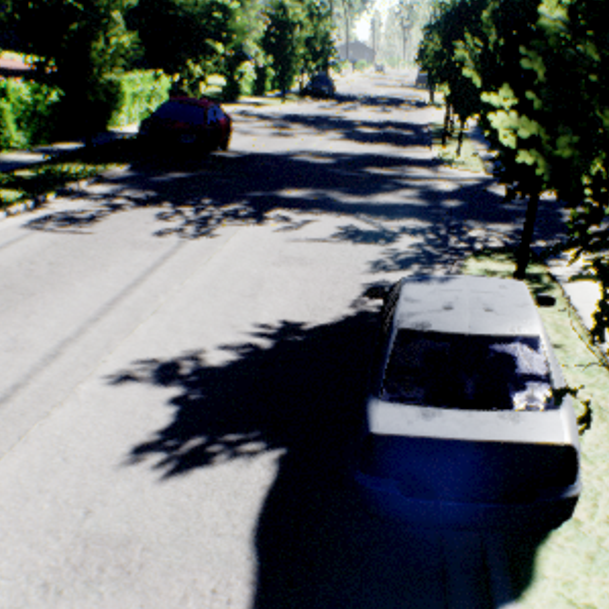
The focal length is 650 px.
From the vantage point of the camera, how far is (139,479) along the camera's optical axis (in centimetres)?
611

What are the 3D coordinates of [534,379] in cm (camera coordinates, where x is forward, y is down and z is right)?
(517, 63, 193)

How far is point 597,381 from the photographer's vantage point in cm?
803

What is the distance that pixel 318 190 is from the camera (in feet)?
62.0

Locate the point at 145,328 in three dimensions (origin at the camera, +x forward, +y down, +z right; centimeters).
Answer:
(928, 35, -207)

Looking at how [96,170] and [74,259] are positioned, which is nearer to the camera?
[74,259]

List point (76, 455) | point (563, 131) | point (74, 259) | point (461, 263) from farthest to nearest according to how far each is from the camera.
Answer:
1. point (461, 263)
2. point (74, 259)
3. point (76, 455)
4. point (563, 131)

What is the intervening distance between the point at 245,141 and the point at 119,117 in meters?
4.60

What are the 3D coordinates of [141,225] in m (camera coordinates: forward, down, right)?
(14.26, -1.60, -3.22)

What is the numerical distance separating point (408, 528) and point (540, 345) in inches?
77.9

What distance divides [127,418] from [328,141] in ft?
77.5

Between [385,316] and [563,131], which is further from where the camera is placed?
[385,316]

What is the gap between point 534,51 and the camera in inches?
120

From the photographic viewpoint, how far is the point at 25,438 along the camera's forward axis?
22.0 ft

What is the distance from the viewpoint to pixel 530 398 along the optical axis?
505cm

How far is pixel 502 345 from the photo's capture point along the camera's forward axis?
17.8 ft

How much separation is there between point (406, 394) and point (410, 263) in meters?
7.80

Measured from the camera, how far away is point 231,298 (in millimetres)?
10523

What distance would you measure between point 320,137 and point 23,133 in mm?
13340

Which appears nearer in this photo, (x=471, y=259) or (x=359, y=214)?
(x=471, y=259)

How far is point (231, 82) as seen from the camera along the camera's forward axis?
140 feet

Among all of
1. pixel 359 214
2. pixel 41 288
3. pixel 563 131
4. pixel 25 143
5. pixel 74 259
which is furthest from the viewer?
pixel 25 143

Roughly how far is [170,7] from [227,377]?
19.3 metres
